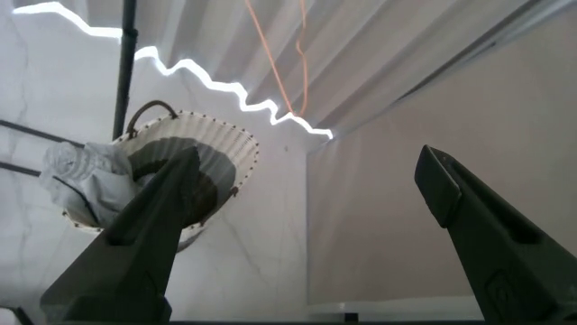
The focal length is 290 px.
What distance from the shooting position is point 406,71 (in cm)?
130.9

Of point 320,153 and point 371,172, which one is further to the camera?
point 320,153

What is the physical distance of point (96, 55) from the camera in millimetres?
1273

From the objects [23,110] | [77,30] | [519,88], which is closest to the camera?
[519,88]

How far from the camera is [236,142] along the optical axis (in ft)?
3.287

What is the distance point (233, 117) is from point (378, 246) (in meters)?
0.934

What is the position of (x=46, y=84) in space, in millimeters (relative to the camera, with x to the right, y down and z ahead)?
(-944, -306, 1124)

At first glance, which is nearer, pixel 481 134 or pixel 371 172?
pixel 481 134

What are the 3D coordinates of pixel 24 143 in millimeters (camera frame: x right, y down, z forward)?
(-928, -65, 1013)

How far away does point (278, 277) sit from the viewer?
4.272 ft

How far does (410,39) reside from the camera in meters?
1.162

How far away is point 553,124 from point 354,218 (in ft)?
2.424

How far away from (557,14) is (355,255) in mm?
1048

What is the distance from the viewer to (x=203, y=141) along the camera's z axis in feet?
3.321

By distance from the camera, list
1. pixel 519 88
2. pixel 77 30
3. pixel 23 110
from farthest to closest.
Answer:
pixel 77 30
pixel 23 110
pixel 519 88

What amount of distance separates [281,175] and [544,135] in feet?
3.483

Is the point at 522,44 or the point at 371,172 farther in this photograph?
the point at 371,172

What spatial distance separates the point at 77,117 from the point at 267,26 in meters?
0.845

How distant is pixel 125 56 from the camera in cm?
58.2

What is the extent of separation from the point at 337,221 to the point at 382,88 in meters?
0.672

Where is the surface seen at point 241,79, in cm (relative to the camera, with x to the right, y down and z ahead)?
(-23.4, -42.4, 149.6)

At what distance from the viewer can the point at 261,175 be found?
1.476 meters

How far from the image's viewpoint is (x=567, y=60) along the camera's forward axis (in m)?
0.808
